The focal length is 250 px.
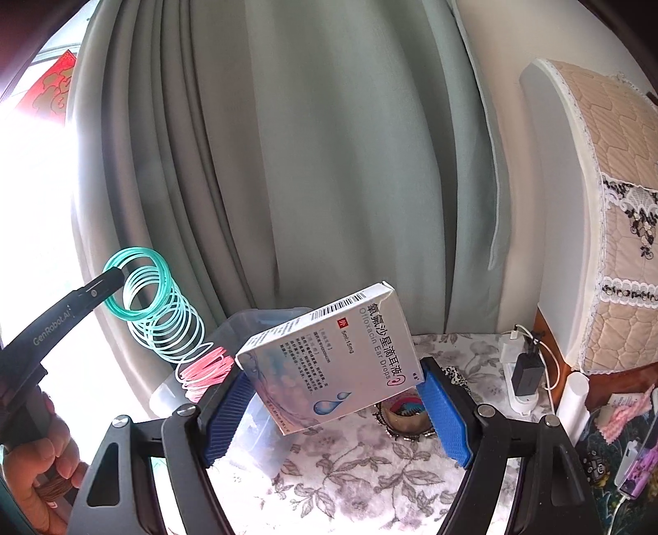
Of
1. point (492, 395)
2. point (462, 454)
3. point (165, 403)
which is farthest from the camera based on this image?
point (492, 395)

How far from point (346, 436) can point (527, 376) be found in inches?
12.27

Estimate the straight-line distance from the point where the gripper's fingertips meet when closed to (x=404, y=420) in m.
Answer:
0.281

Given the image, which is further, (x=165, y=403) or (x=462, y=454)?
(x=165, y=403)

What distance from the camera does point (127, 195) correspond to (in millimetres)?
291

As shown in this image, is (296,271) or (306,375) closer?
(306,375)

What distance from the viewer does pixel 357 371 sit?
0.332 ft

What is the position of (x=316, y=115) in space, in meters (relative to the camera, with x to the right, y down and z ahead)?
(-0.029, -0.308, 0.370)

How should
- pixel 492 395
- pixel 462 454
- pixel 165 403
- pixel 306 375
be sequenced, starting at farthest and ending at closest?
pixel 492 395 > pixel 165 403 > pixel 306 375 > pixel 462 454

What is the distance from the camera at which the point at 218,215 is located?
52.2 centimetres

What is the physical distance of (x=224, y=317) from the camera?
1.942 ft

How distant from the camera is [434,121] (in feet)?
1.066

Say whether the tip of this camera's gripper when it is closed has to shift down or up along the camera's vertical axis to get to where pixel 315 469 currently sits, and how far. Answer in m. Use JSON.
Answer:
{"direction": "down", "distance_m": 0.246}

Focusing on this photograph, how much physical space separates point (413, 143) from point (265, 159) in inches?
10.70

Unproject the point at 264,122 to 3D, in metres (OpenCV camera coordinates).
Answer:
(-0.130, -0.315, 0.389)

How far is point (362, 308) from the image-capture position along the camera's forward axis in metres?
0.096

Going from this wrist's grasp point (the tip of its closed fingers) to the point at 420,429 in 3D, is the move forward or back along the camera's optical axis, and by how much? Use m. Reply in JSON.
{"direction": "forward", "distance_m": 0.211}

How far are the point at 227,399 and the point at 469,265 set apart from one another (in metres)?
0.460

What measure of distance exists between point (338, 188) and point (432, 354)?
1.275 feet

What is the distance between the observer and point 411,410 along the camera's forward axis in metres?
0.388

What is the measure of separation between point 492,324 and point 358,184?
42.6 cm

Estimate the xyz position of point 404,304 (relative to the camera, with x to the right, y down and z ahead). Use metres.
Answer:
(0.147, 0.031, 0.511)

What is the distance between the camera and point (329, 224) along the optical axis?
469 mm

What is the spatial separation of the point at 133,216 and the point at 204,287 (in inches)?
9.88

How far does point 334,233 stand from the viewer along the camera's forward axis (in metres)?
0.478

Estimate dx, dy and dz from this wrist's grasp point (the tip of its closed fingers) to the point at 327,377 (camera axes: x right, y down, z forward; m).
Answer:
(-0.004, 0.001, -0.027)

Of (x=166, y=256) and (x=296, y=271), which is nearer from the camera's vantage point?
(x=166, y=256)
